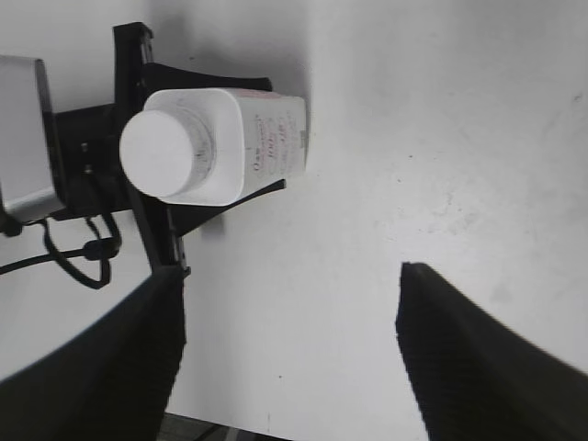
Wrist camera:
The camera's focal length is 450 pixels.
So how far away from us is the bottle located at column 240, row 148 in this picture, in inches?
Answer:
approximately 8 inches
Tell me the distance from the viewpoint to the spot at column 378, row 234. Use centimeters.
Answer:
approximately 29 centimeters
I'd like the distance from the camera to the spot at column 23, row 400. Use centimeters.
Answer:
approximately 7 centimeters
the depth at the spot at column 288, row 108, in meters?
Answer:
approximately 0.26 meters
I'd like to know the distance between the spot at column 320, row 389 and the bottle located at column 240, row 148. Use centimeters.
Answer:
approximately 21 centimeters
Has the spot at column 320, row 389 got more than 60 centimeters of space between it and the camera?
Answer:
nope
